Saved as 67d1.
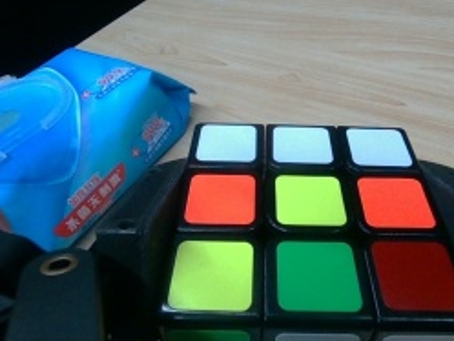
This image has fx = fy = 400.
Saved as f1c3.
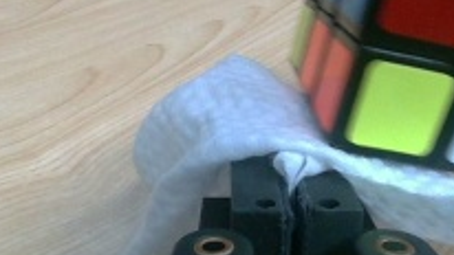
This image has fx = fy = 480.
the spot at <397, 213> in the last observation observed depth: 10.7 cm
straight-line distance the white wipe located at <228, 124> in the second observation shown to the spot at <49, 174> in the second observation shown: 10.3 cm
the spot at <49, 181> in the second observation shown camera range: 18.1 cm
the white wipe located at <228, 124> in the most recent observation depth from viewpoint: 10.8 cm
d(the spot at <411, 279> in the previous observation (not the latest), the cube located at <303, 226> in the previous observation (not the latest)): 2.0 cm
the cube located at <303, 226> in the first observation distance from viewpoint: 6.9 cm
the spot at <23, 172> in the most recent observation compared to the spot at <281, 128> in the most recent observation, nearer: The spot at <281, 128> in the most recent observation
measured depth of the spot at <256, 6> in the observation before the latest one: 45.9 cm
